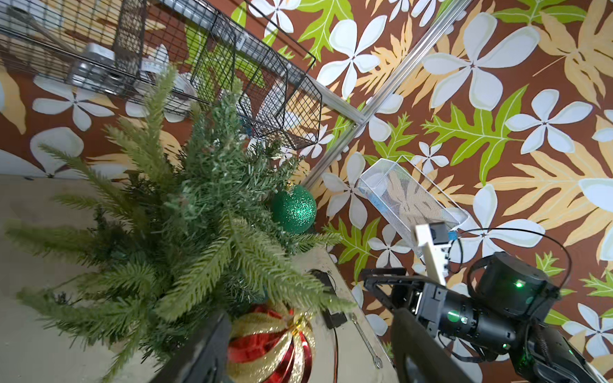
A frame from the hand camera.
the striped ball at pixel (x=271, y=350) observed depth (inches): 6.9
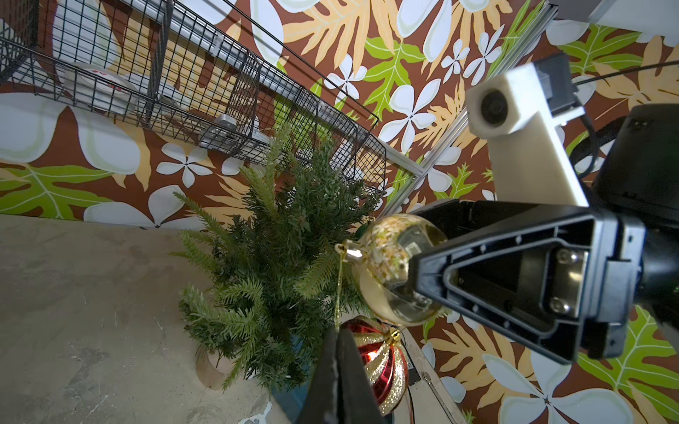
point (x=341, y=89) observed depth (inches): 19.6
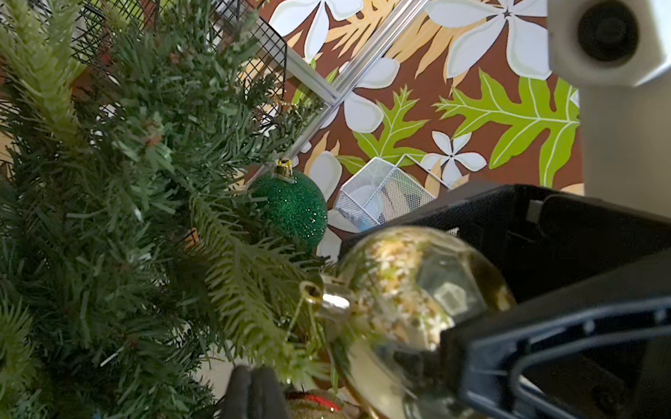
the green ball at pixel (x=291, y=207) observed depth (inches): 9.6
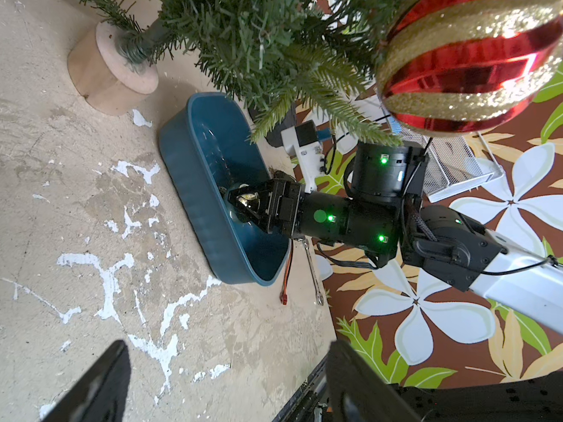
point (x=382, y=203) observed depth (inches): 13.6
